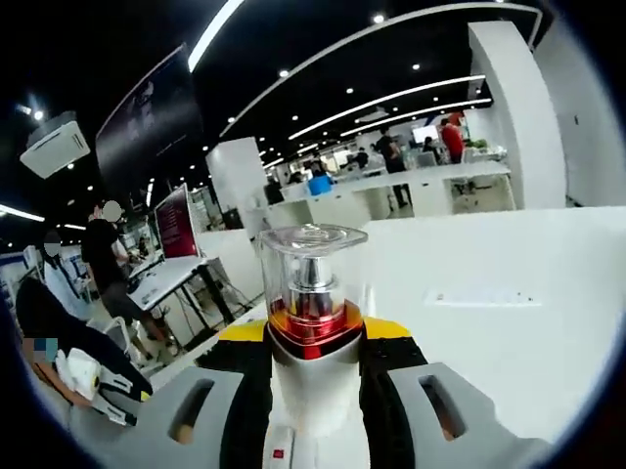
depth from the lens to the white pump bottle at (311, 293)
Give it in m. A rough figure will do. 0.08 m
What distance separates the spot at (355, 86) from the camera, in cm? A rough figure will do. 340 cm
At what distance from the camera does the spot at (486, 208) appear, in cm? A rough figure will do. 229 cm
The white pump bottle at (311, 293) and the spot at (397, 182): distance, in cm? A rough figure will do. 242 cm
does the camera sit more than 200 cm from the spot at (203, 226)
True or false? True
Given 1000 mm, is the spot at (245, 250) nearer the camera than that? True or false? False
